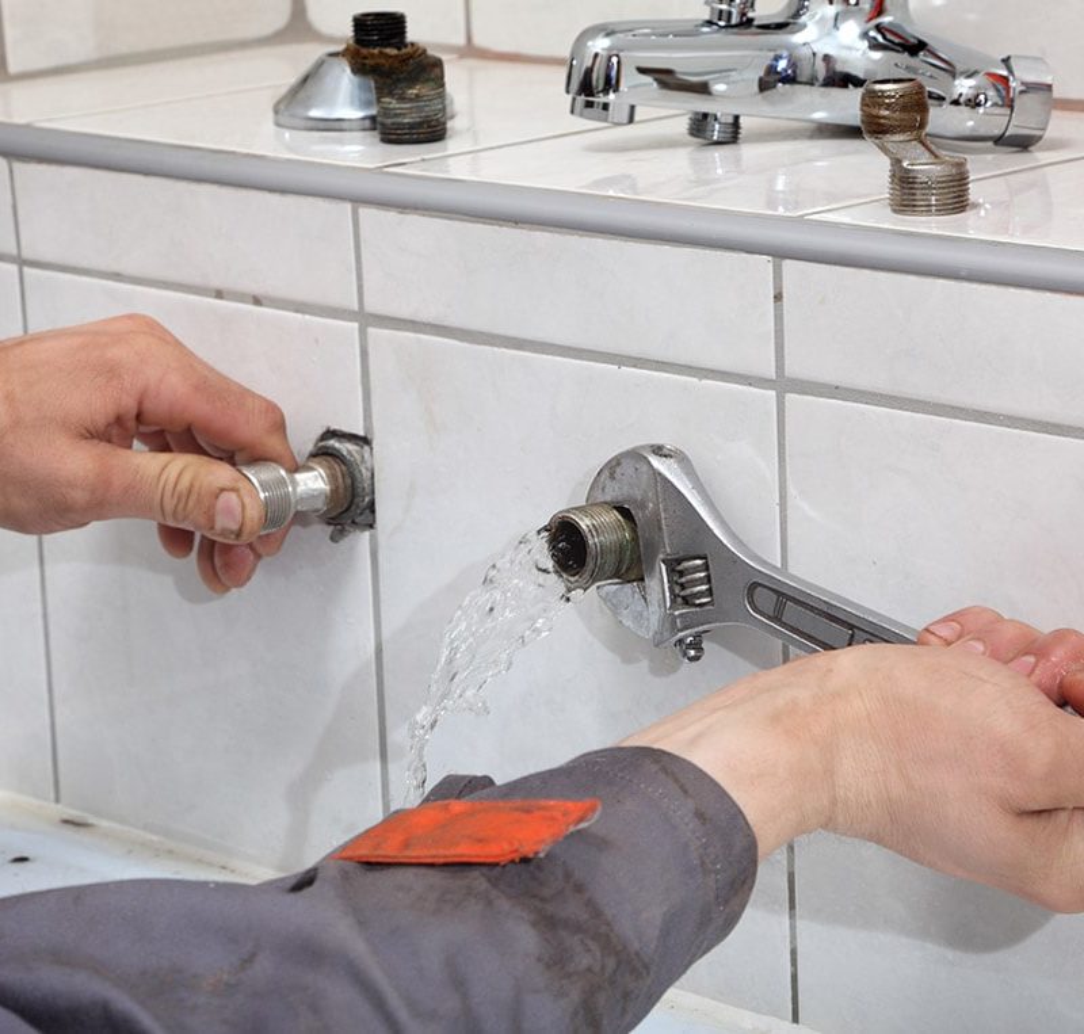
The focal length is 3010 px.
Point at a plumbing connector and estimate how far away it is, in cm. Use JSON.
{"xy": [912, 151], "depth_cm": 116.3}
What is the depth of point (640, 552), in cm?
120.6
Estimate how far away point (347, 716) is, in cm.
136.6
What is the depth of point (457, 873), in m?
0.997
